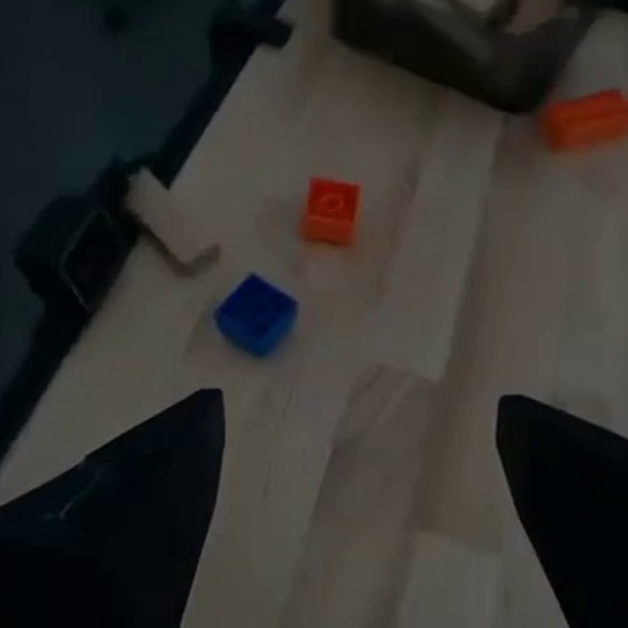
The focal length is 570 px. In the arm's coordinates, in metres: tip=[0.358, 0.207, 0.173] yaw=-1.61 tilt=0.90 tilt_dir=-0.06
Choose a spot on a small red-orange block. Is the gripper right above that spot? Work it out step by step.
Small red-orange block: at (334, 197)
Going straight down, the gripper lands at: (324, 555)
Offset right in the image ≈ 0.006 m
Offset up in the image ≈ 0.197 m
Image right, in the arm's axes = (cos(yaw), sin(yaw)) = (cos(-1.61), sin(-1.61)) = (-0.039, -0.999)
Image up, in the arm's axes = (-sin(yaw), cos(yaw)) = (0.999, -0.039)
Move = offset right · image right + offset up · image up = 0.006 · (-0.039, -0.999) + 0.197 · (0.999, -0.039) = (0.197, -0.014) m
Target = tip + move = (0.358, 0.207) + (0.197, -0.014) = (0.555, 0.193) m
Distance to move = √(0.197² + (-0.014)²) = 0.197 m
Lined up (within 0.02 m)? 0.197 ≥ 0.02, so no
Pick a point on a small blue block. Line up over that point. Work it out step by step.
Small blue block: at (257, 313)
Going straight down, the gripper lands at: (324, 555)
Offset right in the image ≈ -0.036 m
Offset up in the image ≈ 0.115 m
Image right, in the arm's axes = (cos(yaw), sin(yaw)) = (cos(-1.61), sin(-1.61)) = (-0.039, -0.999)
Image up, in the arm's axes = (-sin(yaw), cos(yaw)) = (0.999, -0.039)
Move = offset right · image right + offset up · image up = -0.036 · (-0.039, -0.999) + 0.115 · (0.999, -0.039) = (0.116, 0.031) m
Target = tip + move = (0.358, 0.207) + (0.116, 0.031) = (0.474, 0.238) m
Distance to move = √(0.116² + 0.031²) = 0.120 m
Lined up already (within 0.02 m)? 0.120 ≥ 0.02, so no
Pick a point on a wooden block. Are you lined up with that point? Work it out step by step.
Wooden block: at (191, 246)
Going straight down, the gripper lands at: (324, 555)
Offset right in the image ≈ -0.076 m
Offset up in the image ≈ 0.161 m
Image right, in the arm's axes = (cos(yaw), sin(yaw)) = (cos(-1.61), sin(-1.61)) = (-0.039, -0.999)
Image up, in the arm's axes = (-sin(yaw), cos(yaw)) = (0.999, -0.039)
Move = offset right · image right + offset up · image up = -0.076 · (-0.039, -0.999) + 0.161 · (0.999, -0.039) = (0.164, 0.070) m
Target = tip + move = (0.358, 0.207) + (0.164, 0.070) = (0.522, 0.277) m
Distance to move = √(0.164² + 0.070²) = 0.178 m
Lined up (within 0.02 m)? 0.178 ≥ 0.02, so no
